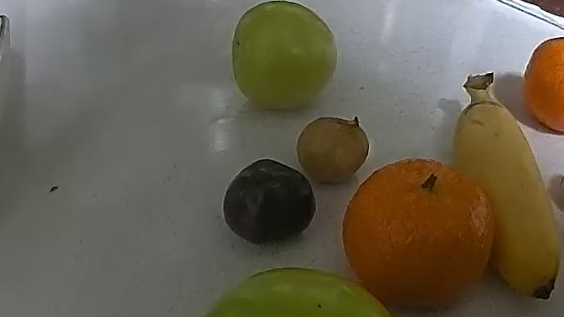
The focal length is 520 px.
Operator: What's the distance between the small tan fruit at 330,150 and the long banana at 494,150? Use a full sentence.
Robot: A straight line from the small tan fruit at 330,150 to the long banana at 494,150 would be 62 mm long.
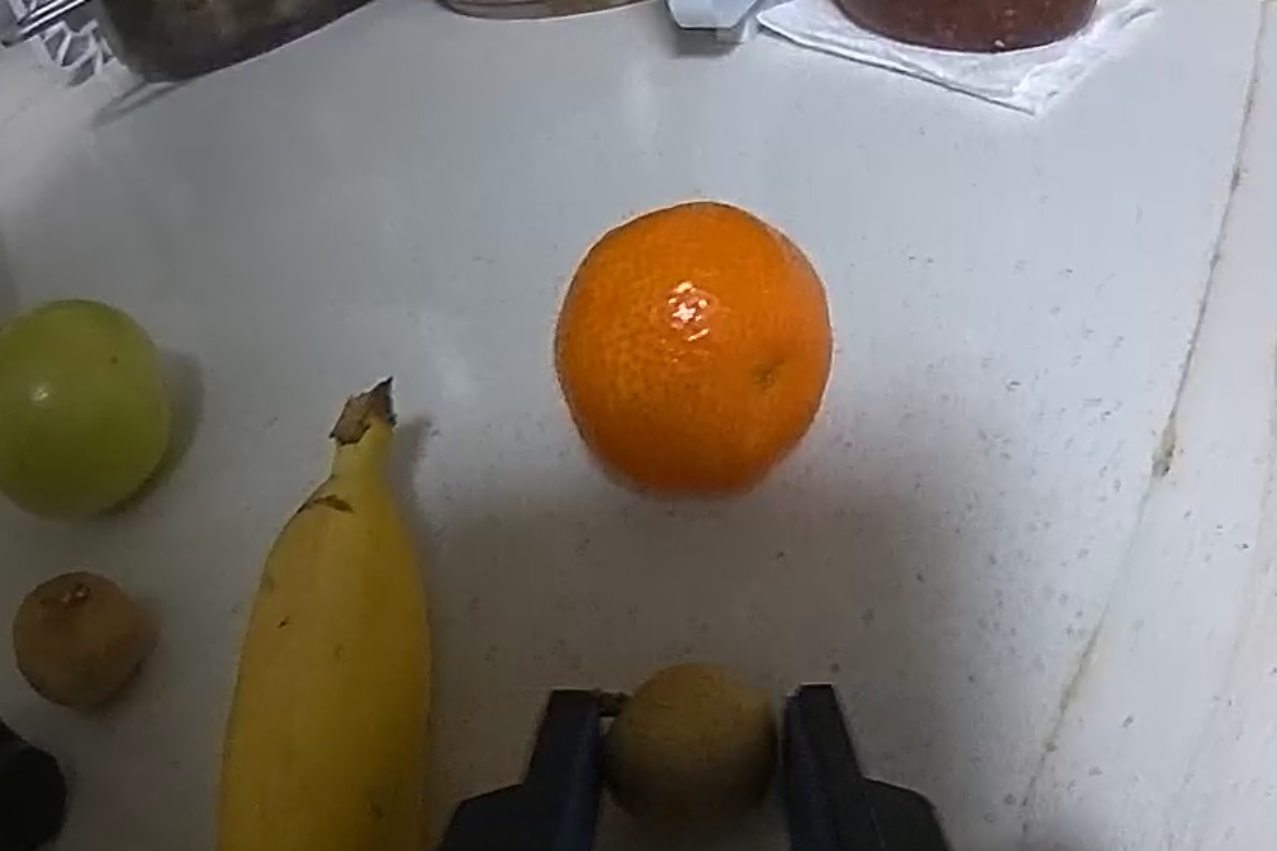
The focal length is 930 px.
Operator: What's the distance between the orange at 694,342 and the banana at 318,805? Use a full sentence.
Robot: A straight line from the orange at 694,342 to the banana at 318,805 would be 83 mm long.
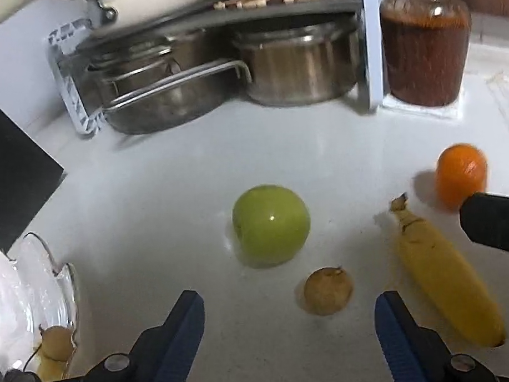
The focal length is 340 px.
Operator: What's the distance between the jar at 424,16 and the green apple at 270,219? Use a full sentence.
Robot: A straight line from the jar at 424,16 to the green apple at 270,219 would be 254 mm long.
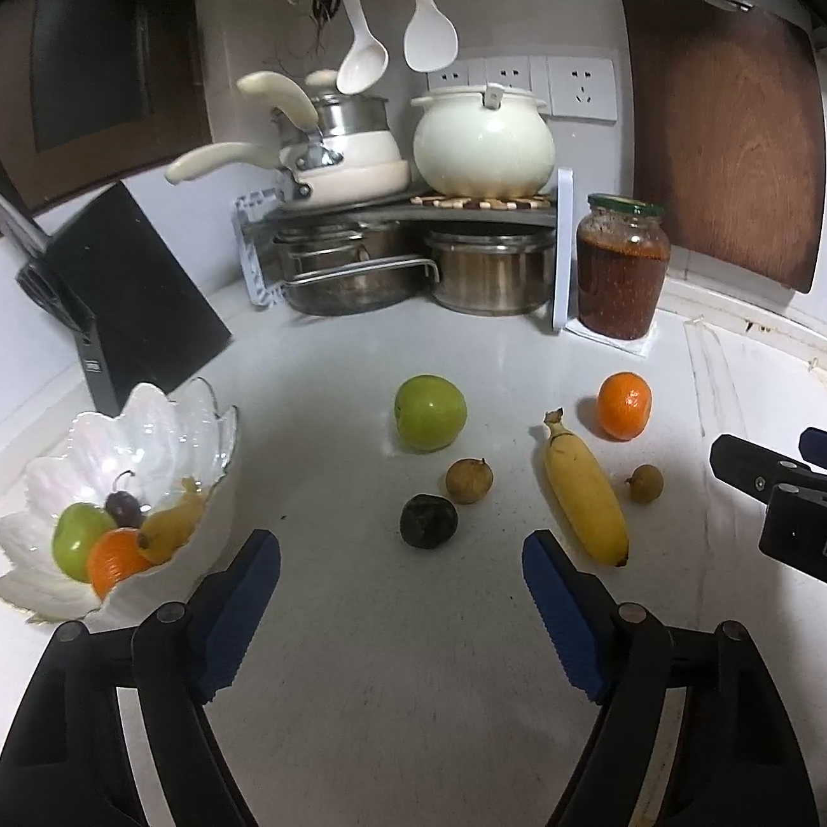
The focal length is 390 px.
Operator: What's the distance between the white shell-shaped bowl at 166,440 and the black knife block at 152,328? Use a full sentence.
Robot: A straight line from the white shell-shaped bowl at 166,440 to the black knife block at 152,328 would be 155 mm long.
